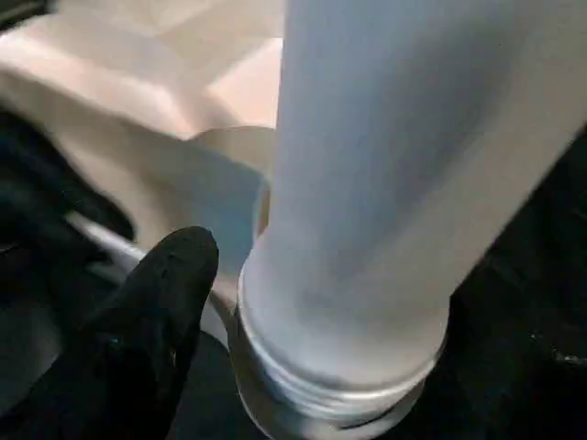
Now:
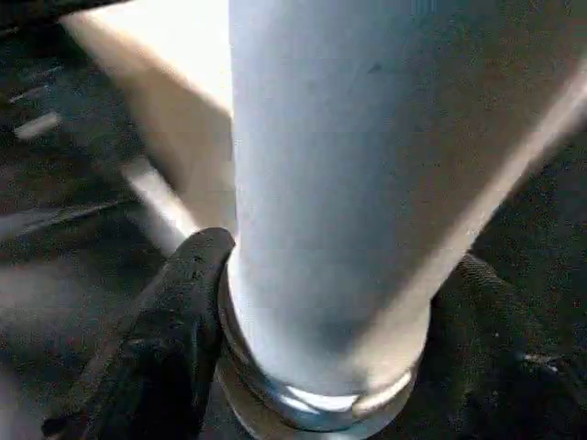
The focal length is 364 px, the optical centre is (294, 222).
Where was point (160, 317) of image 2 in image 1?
on the gripper
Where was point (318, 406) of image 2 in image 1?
out of view
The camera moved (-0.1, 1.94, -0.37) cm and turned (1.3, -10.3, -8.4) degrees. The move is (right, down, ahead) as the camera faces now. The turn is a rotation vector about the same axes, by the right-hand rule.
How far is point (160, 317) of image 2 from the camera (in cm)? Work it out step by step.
In image 1: it moves with the camera, so can't triangulate
Estimated depth: about 7.4 cm
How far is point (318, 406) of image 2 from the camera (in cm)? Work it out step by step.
In image 1: out of view, so can't triangulate
Estimated depth: about 8.5 cm
